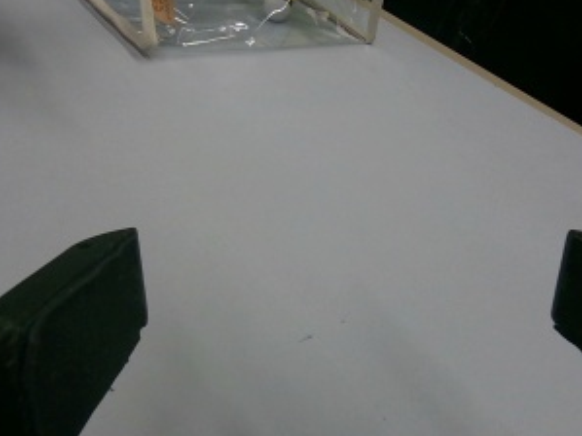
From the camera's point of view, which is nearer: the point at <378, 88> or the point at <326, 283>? the point at <326, 283>
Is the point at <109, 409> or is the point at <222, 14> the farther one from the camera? the point at <222, 14>
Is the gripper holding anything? No, it's empty
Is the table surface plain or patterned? Plain, with a few specks
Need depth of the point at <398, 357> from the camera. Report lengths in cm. 17.7 centimeters
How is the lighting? The lighting is dim, leaving the white surface looking grey.
